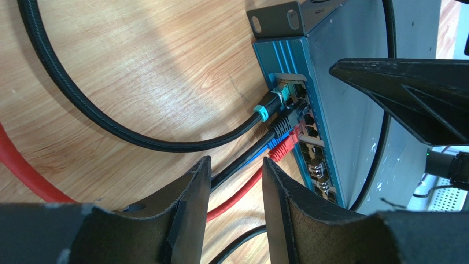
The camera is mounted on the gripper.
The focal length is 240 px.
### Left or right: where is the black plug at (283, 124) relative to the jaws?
Easy: right.

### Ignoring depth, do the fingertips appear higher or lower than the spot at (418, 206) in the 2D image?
The fingertips are higher in the 2D image.

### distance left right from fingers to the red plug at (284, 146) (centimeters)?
Something like 3.8 cm to the right.

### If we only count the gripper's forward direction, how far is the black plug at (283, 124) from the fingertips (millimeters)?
Roughly 36 mm.

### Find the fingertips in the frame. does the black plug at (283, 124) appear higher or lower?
In the frame, the black plug at (283, 124) appears higher than the fingertips.

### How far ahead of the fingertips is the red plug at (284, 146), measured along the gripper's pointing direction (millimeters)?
Roughly 37 mm ahead of the tips.

